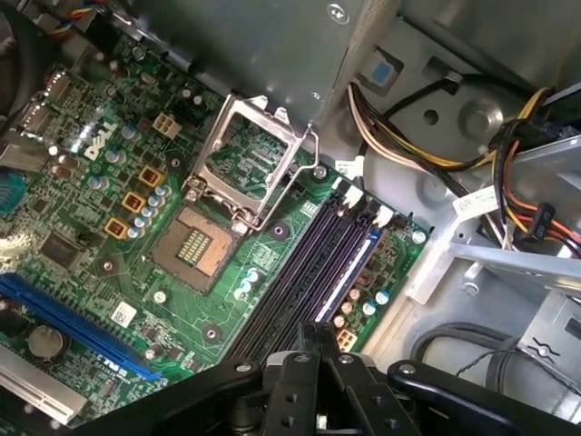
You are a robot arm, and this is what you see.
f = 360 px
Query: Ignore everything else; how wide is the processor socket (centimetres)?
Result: 4.0 centimetres
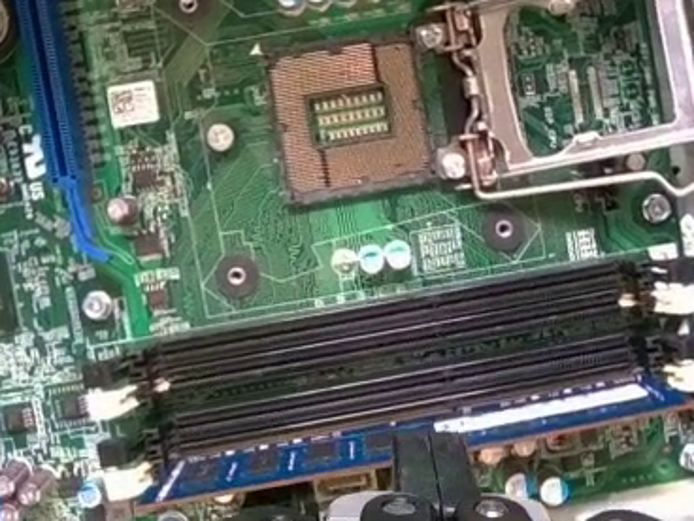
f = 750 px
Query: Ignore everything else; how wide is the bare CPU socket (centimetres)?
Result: 3.9 centimetres
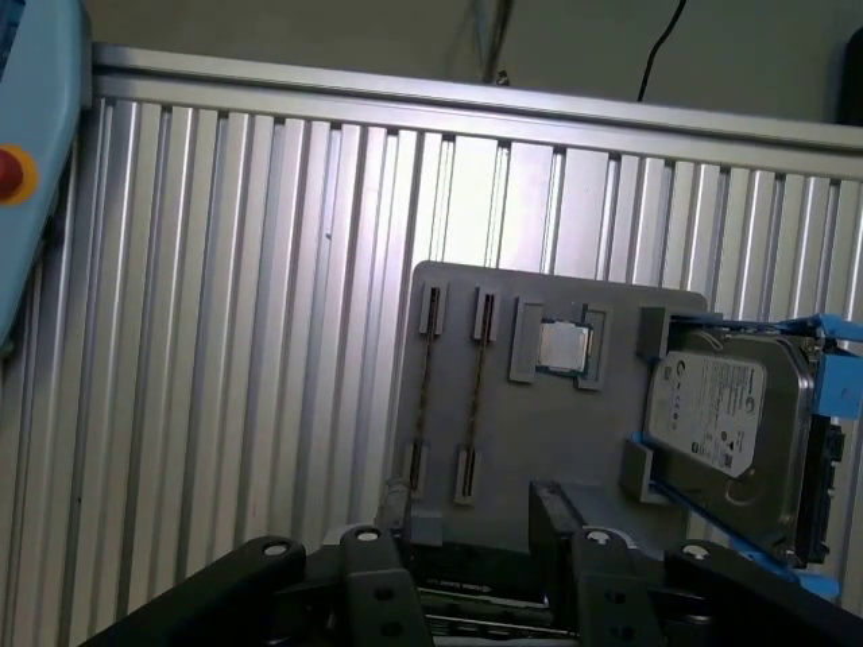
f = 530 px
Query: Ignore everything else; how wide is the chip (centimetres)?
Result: 3.2 centimetres
